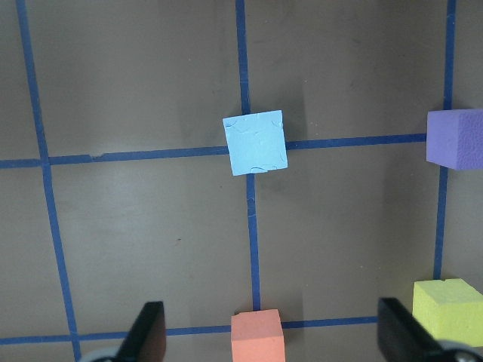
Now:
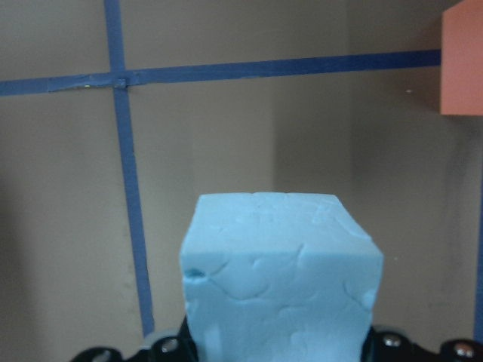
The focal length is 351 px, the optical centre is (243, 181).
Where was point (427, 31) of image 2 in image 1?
out of view
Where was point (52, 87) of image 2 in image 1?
out of view
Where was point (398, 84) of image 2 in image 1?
out of view
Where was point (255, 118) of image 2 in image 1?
out of view
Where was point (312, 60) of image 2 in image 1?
out of view
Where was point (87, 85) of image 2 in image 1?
out of view
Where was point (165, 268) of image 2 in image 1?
[47, 71]
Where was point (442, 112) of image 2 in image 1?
out of view
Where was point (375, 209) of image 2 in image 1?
[174, 26]
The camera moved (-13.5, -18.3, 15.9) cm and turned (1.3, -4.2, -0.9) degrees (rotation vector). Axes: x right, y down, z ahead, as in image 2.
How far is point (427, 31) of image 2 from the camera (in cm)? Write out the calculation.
Match in image 1: out of view, so can't triangulate
Estimated depth ≈ 21.8 cm
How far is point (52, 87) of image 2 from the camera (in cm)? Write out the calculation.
Match in image 1: out of view, so can't triangulate
Estimated depth ≈ 23.9 cm
